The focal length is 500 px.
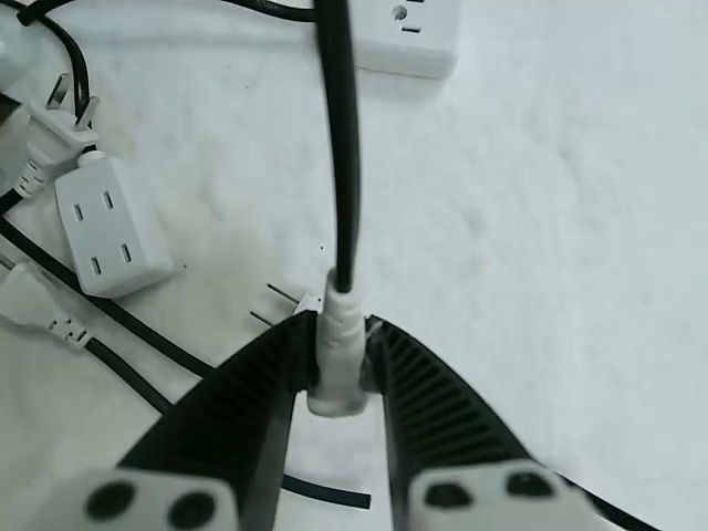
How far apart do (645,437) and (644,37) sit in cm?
15.8

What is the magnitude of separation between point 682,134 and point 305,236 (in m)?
0.15

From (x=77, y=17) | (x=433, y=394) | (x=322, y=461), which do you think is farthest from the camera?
(x=77, y=17)

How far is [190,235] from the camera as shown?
0.668ft

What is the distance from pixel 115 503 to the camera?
0.07 metres

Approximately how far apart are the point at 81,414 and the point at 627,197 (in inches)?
9.09

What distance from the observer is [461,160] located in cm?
20.1

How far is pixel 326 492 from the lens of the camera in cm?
19.0

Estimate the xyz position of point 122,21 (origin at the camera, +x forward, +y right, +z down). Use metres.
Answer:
(0.214, -0.096, -0.101)

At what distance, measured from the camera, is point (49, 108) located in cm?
20.2

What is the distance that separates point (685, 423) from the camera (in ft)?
0.62

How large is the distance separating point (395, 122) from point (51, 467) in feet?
0.63

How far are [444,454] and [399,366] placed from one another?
28 mm

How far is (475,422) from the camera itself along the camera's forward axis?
9.4 centimetres

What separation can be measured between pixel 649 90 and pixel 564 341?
10.6cm

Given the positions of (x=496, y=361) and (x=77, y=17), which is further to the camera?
(x=77, y=17)

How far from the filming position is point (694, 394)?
0.19 metres

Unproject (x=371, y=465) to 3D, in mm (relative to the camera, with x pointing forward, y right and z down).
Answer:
(192, 9, 78)

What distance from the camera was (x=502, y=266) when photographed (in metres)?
0.20

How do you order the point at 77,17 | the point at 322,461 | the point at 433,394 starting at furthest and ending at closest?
the point at 77,17
the point at 322,461
the point at 433,394

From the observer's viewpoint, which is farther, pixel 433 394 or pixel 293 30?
pixel 293 30

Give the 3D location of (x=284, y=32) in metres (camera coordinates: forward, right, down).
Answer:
(0.209, -0.026, -0.094)
